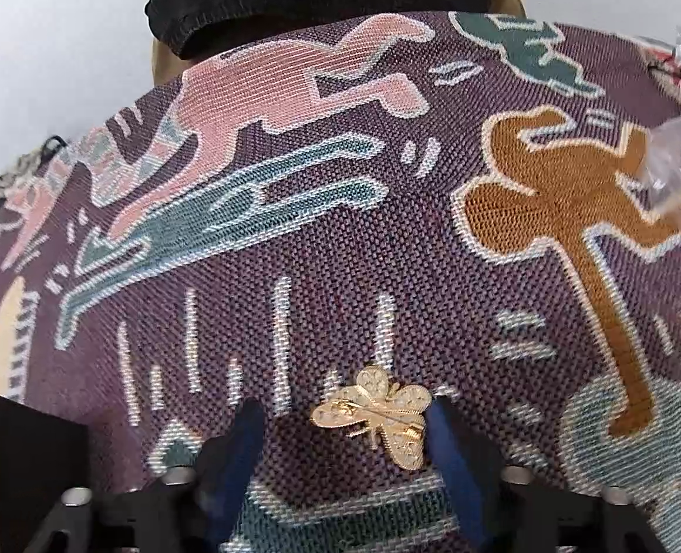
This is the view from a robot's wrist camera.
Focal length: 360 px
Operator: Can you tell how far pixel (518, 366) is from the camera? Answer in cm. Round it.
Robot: about 12cm
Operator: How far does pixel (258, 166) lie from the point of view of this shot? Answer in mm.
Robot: about 208mm
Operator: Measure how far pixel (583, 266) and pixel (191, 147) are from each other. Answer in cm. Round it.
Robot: about 26cm
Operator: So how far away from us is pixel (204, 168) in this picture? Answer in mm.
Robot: about 223mm
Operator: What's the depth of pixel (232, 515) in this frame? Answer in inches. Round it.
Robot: about 3in
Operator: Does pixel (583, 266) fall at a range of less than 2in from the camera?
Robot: no
